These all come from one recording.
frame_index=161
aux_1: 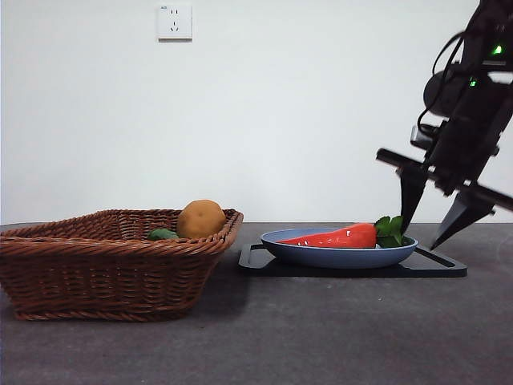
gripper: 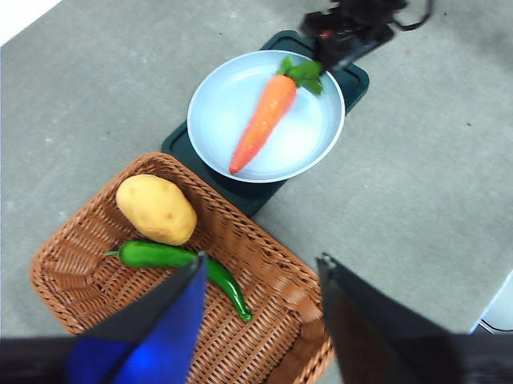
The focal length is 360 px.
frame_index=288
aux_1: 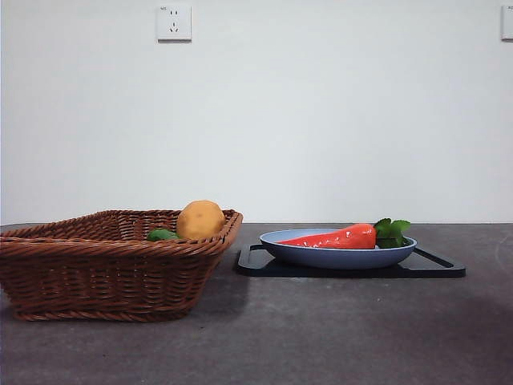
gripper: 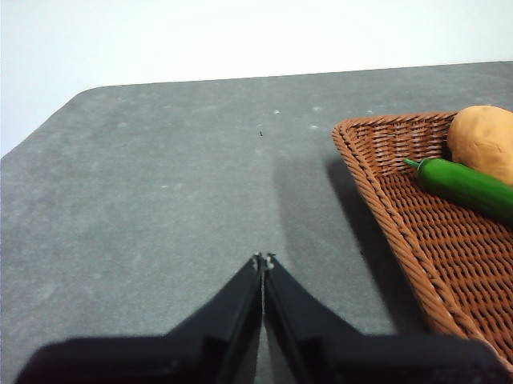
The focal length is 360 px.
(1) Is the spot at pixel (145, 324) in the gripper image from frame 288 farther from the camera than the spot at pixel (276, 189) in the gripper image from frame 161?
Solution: No.
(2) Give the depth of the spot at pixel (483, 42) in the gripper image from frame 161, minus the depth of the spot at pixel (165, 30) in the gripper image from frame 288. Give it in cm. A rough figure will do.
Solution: -17 cm.
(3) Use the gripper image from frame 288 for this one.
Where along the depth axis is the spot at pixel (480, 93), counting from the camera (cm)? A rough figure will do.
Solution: 59 cm.
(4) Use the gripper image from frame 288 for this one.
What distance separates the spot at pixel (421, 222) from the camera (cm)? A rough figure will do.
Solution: 31 cm.
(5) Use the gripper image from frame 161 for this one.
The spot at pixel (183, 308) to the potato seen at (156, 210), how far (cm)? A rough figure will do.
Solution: 29 cm.
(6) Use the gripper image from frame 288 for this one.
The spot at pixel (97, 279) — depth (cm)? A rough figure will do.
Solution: 29 cm.
